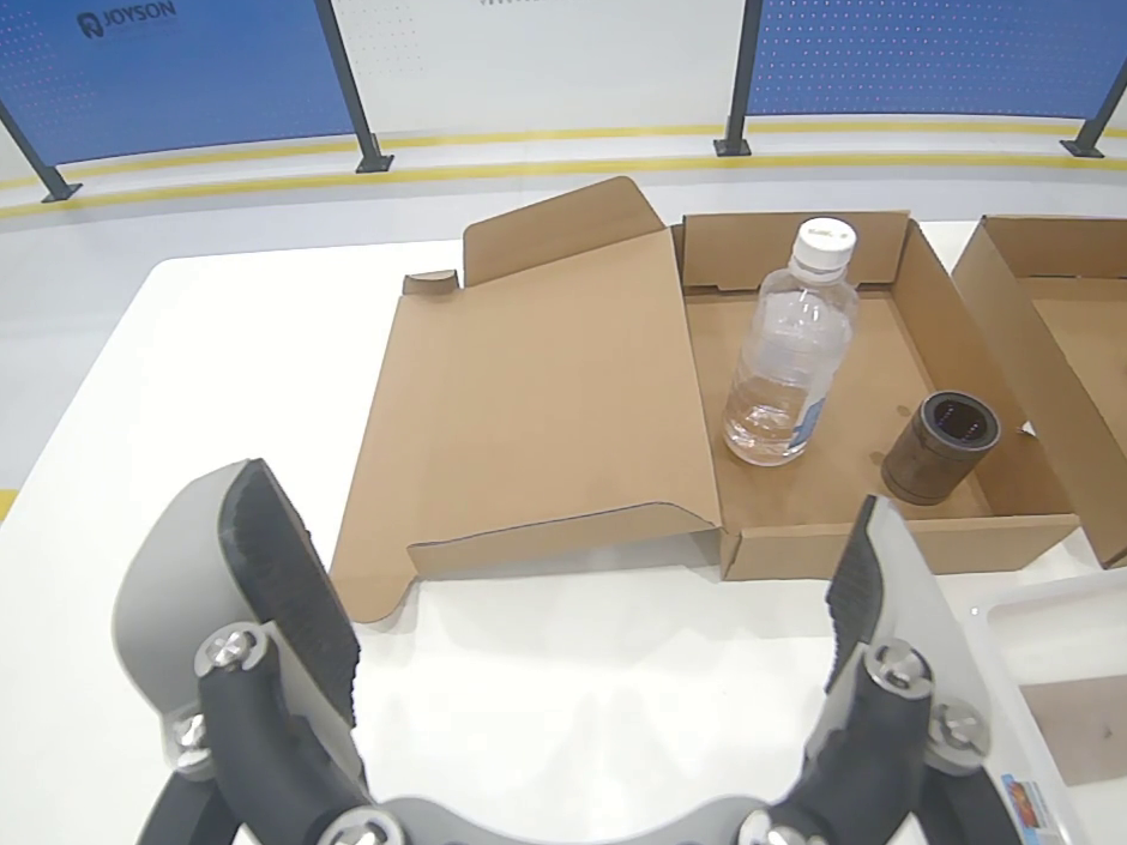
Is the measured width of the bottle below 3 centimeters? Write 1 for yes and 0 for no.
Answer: 0
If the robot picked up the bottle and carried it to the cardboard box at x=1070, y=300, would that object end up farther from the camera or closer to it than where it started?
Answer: farther
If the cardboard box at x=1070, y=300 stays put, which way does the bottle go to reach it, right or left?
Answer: right
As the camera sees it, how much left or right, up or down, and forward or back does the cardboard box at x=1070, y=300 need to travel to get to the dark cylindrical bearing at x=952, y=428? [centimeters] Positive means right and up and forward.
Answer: [-21.8, -13.4, -14.0]
